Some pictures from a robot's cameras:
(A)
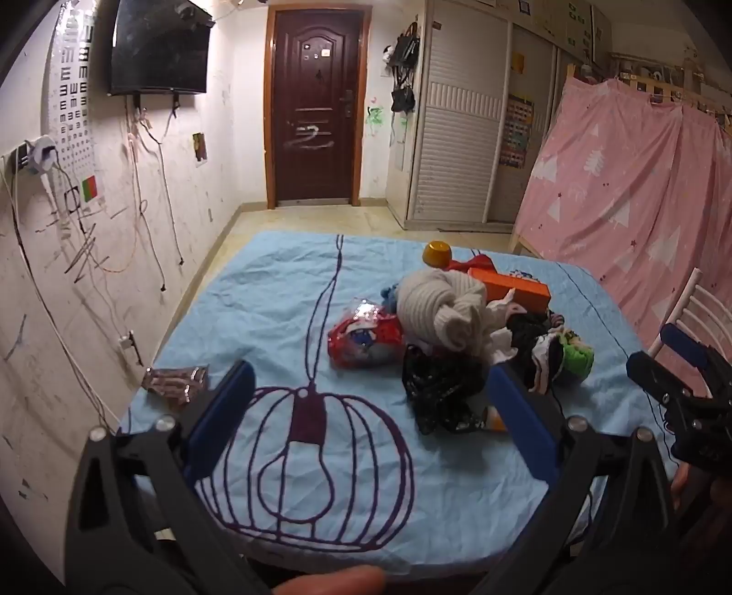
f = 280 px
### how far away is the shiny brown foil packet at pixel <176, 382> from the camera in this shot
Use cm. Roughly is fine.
17 centimeters

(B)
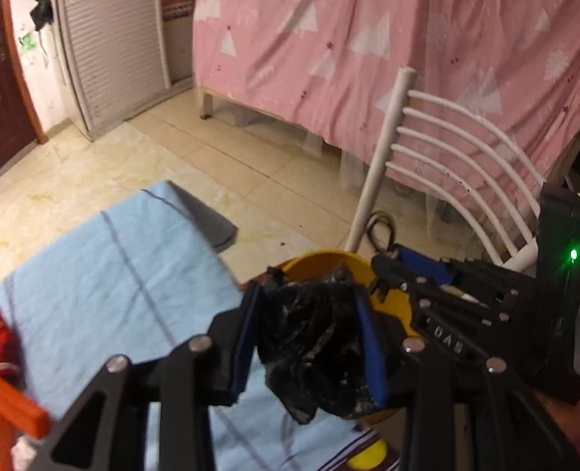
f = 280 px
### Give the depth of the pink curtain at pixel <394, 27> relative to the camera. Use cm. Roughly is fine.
83 centimeters

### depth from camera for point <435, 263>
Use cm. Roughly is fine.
20 centimeters

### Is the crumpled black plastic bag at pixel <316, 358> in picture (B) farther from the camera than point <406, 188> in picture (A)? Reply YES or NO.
NO

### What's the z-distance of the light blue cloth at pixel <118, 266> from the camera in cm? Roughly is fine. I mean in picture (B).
24 centimeters

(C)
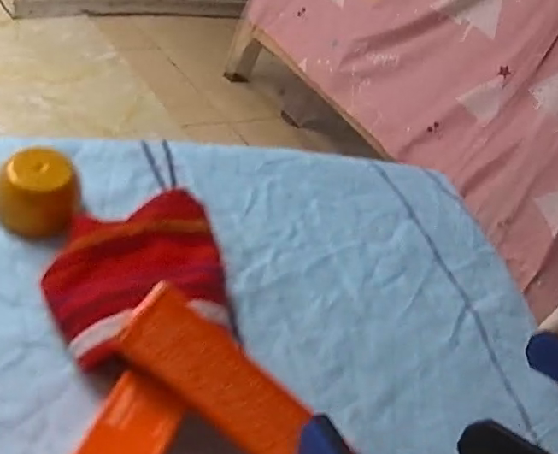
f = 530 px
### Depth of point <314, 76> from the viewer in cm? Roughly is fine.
169 centimeters

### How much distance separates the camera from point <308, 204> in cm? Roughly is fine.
30 centimeters

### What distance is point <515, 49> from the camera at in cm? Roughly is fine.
128 centimeters

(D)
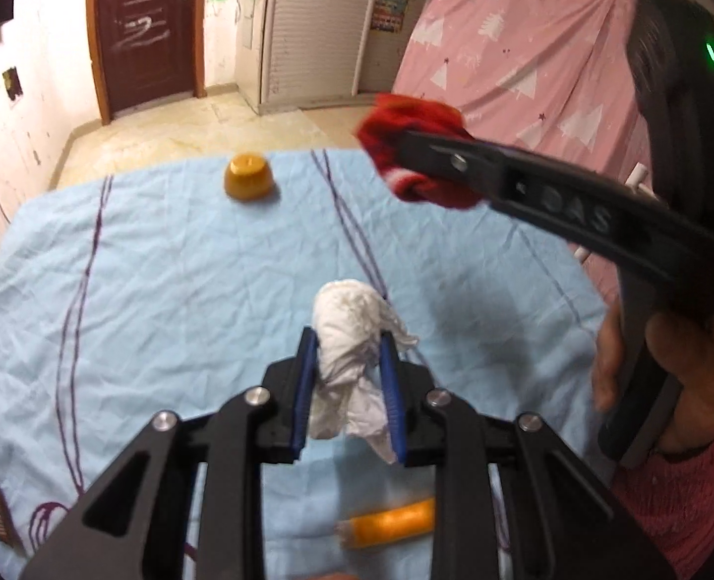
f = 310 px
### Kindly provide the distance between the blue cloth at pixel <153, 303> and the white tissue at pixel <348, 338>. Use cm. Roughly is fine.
13 centimeters

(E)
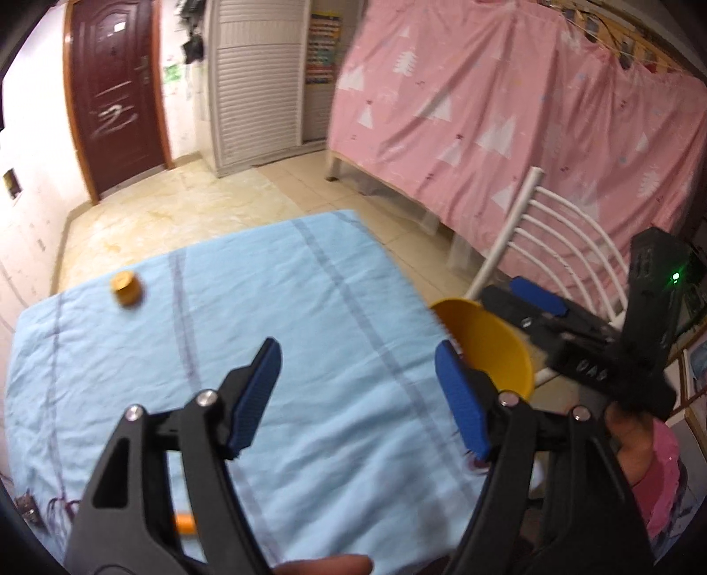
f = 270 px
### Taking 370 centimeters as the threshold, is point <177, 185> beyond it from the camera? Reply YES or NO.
NO

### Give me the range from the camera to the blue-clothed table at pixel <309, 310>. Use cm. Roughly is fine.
26 centimeters

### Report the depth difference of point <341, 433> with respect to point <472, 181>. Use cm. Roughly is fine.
-98 centimeters

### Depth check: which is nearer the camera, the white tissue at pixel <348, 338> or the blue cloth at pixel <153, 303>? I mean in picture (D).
the white tissue

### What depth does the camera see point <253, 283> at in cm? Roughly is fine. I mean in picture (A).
30 centimeters

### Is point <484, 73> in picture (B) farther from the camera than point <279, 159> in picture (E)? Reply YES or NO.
NO

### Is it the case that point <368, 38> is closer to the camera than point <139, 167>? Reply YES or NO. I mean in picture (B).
YES

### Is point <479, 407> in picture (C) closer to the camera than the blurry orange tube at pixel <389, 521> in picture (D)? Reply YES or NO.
NO

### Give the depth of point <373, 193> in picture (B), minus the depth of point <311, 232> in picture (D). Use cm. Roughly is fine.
33 centimeters

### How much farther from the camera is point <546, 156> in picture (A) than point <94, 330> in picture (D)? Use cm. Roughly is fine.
132 centimeters

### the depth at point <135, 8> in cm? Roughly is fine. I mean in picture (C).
211 centimeters

